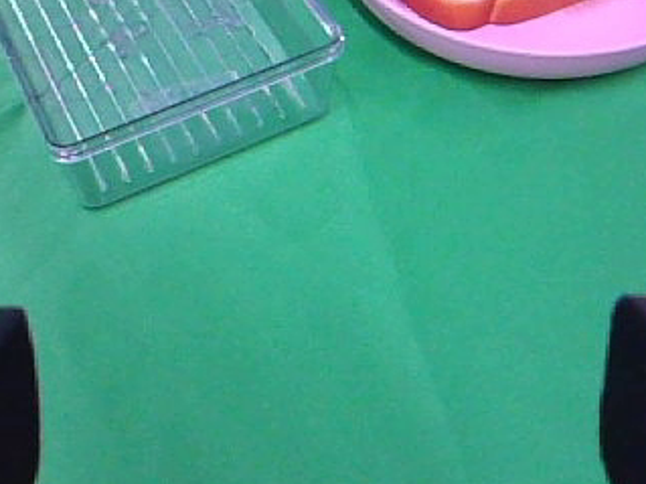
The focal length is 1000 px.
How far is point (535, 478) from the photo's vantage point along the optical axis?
37.1cm

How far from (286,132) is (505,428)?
0.16 meters

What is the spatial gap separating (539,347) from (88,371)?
0.17 m

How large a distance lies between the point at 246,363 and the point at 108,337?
56mm

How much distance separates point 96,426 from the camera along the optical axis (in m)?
0.38

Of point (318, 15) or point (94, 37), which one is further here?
point (94, 37)

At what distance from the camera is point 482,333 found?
401 mm

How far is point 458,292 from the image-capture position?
41.1cm

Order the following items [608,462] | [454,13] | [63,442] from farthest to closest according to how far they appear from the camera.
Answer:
1. [454,13]
2. [63,442]
3. [608,462]

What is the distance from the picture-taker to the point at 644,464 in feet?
0.37

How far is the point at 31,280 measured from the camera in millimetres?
416

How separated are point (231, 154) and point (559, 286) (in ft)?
0.50

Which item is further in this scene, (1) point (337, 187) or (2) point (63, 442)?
(1) point (337, 187)

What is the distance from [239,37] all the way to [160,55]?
0.04m

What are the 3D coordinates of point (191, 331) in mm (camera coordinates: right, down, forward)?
(-52, 35, 403)

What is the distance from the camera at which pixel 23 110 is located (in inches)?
18.36

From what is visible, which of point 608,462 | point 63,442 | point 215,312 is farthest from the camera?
point 215,312

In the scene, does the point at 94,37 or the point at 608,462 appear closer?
the point at 608,462

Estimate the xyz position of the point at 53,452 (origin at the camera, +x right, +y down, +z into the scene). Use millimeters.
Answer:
(-98, 75, 377)

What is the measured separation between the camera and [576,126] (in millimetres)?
458

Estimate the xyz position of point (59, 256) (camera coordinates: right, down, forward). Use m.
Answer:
(-0.110, 0.006, 0.423)

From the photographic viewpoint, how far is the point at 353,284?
414mm

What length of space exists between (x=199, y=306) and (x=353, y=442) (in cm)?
8.3
